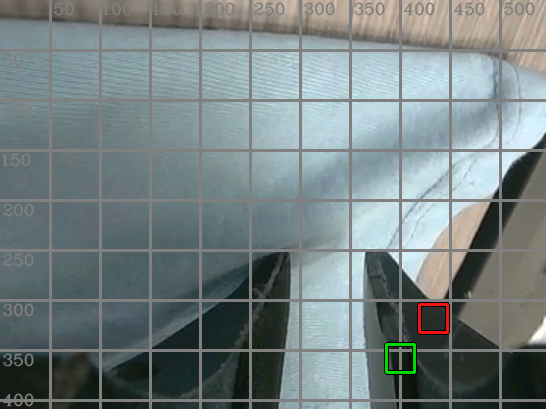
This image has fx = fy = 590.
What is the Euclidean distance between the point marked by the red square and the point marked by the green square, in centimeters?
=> 1.8
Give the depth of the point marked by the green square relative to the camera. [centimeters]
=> 8.0
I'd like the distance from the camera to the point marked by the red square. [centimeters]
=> 9.5
